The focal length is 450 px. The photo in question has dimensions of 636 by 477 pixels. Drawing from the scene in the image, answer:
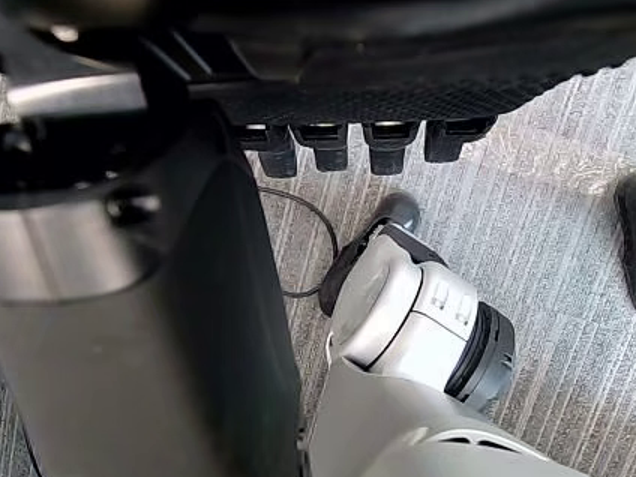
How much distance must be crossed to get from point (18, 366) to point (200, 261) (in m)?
0.02

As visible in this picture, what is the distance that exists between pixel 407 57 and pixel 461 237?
0.55 metres

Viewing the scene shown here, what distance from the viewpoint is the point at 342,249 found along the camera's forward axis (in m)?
0.60

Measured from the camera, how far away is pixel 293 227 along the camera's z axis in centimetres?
60.5

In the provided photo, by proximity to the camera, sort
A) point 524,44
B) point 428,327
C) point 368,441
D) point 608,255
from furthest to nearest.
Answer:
point 608,255
point 428,327
point 368,441
point 524,44

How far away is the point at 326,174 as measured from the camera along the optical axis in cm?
59.2

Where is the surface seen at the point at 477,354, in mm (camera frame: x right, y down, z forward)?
(111, 81, 305)

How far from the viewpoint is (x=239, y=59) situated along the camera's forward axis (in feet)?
0.19

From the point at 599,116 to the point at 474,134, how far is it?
528mm

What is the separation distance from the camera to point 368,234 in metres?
0.55

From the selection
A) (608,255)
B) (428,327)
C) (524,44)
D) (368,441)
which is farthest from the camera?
(608,255)

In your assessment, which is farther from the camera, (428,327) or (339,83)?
(428,327)

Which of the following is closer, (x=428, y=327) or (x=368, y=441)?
(x=368, y=441)

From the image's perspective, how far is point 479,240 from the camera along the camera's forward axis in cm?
57.5

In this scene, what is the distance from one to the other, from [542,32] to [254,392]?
0.06m

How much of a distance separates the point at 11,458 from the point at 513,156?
0.86m

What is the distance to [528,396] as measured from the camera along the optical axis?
0.59 m

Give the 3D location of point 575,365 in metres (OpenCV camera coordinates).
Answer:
(0.346, 0.170, 0.579)

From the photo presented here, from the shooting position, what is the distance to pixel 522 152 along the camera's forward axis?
554 millimetres

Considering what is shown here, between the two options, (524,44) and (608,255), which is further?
(608,255)

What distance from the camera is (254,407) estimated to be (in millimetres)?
63

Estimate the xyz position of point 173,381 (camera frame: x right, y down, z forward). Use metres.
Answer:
(-0.017, 0.017, 0.054)

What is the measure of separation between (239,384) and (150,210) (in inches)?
1.05
